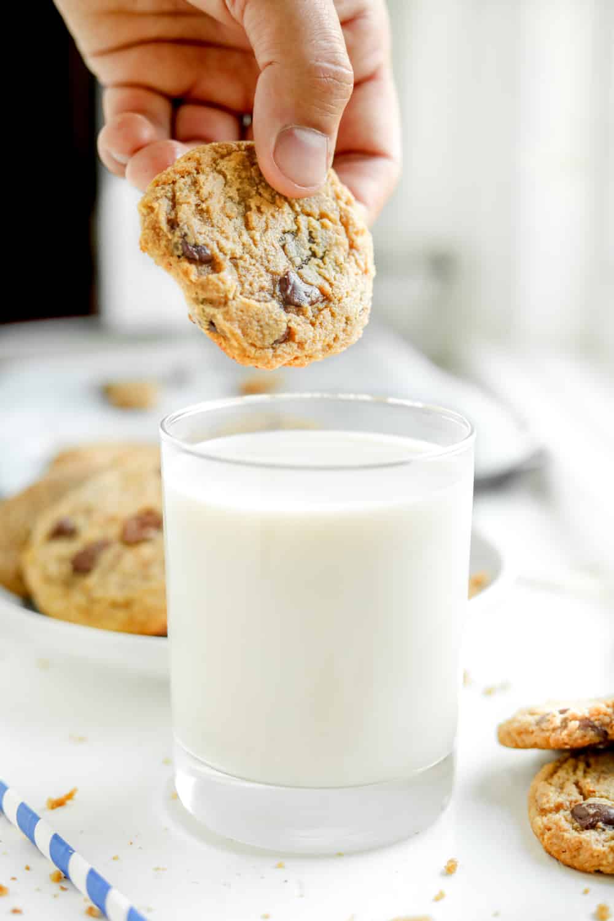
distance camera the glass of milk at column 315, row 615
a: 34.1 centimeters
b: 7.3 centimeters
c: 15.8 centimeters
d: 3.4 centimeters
a: 34.1 centimeters
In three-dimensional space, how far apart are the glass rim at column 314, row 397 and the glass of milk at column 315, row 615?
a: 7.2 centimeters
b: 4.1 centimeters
a: 7.2 centimeters
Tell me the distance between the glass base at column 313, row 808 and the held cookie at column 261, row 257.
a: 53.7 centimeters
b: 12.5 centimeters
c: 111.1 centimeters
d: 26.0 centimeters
b: 12.5 centimeters
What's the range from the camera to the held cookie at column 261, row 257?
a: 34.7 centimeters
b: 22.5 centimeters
a: 34.7 centimeters
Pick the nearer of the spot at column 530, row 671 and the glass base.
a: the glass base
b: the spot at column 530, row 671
a: the glass base
